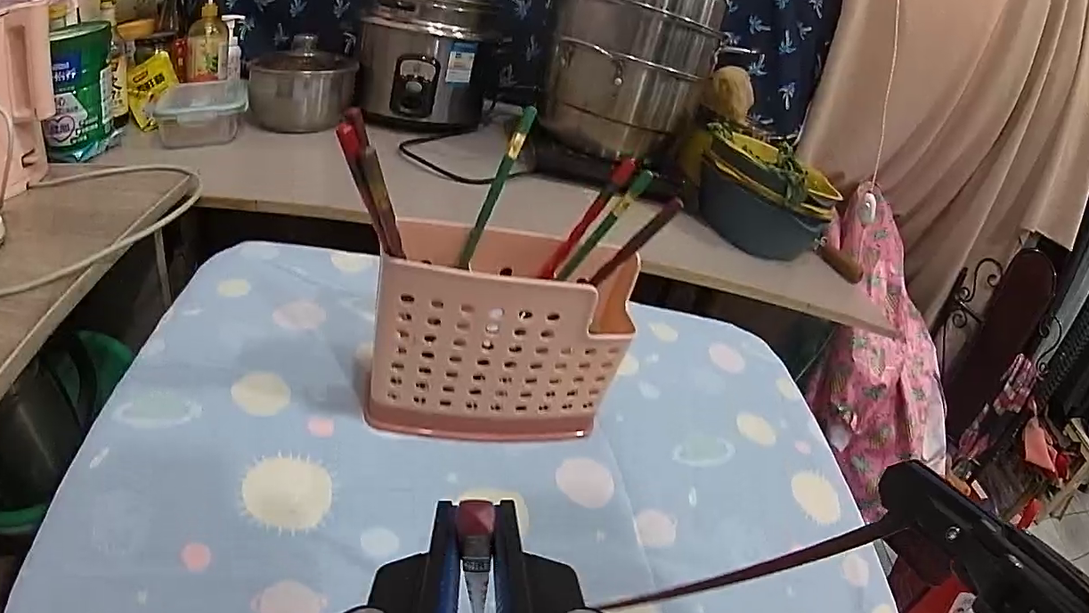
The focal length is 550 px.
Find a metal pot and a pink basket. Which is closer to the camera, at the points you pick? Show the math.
Metal pot: at (298, 90), depth: about 74.2 cm
Pink basket: at (491, 352), depth: about 36.8 cm
Compare the depths: 36.8 < 74.2
Answer: pink basket
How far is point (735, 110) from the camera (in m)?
0.825
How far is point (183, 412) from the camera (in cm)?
37.3
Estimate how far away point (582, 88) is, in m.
0.730
